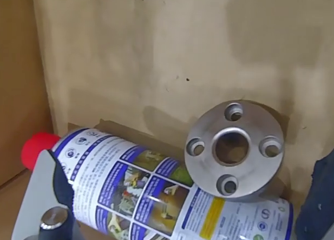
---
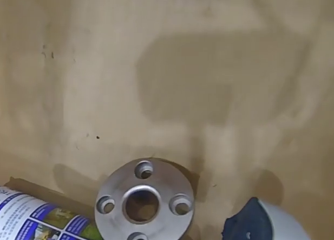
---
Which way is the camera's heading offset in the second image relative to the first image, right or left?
Right
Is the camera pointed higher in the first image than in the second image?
No
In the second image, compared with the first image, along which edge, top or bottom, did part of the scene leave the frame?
Bottom
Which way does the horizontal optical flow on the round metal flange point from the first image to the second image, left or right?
Left
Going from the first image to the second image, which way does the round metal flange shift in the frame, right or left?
Left
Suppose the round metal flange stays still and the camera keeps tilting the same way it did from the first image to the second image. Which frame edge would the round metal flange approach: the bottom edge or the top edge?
The bottom edge
